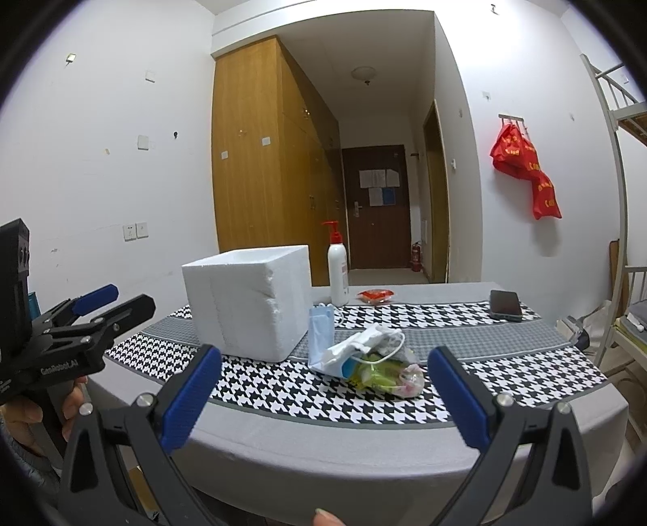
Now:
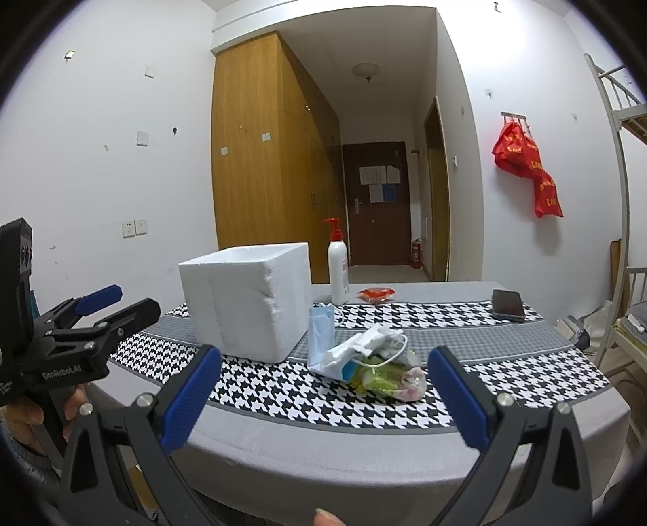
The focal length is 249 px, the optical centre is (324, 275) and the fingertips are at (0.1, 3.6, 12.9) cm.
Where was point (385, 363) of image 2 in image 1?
[384, 360]
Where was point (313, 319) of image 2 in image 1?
[314, 319]
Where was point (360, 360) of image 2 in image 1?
[359, 357]
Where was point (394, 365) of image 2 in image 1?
[392, 362]
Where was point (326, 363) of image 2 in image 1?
[326, 360]
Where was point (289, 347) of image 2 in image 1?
[289, 347]
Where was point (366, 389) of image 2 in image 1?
[365, 385]
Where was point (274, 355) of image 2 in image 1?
[275, 355]
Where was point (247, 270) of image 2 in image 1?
[248, 271]
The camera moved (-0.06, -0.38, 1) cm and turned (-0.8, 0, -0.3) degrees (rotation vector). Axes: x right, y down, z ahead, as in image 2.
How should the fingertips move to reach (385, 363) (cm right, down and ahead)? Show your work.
Match in image 1: (384, 360)
Lens distortion: small
With the camera's turn undone = (384, 360) rotated by (0.8, 0, 0.3) degrees = (383, 356)
Disparity in y = 356 - 363 = -7 px, too small to triangulate
Estimated depth: about 25.7 cm
Right of the camera: about 6.8 cm
Down from the camera: about 9.8 cm
From the fingertips = (right, down, depth) - fingertips = (6.8, 9.8, 25.7) - (0.1, 3.6, 12.9) = (6.7, 6.2, 12.8) cm
Between the fingers? no
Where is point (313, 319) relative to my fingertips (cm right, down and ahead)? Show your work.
Match in image 1: (314, 319)
Lens distortion: small
With the camera's turn undone = (314, 319) rotated by (0.8, 0, 0.3) degrees = (314, 315)
Disparity in y = 315 - 319 = -4 px, too small to triangulate
Estimated depth: about 34.8 cm
Right of the camera = (x - centre x) * depth / focal length = (313 - 324) * 34.8 / 249 = -1.5 cm
Down from the camera = (y - centre y) * depth / focal length = (319 - 275) * 34.8 / 249 = 6.1 cm
From the fingertips = (right, down, depth) - fingertips = (-1.5, 6.1, 34.8) - (0.1, 3.6, 12.9) = (-1.6, 2.5, 21.9) cm
Between the fingers? no
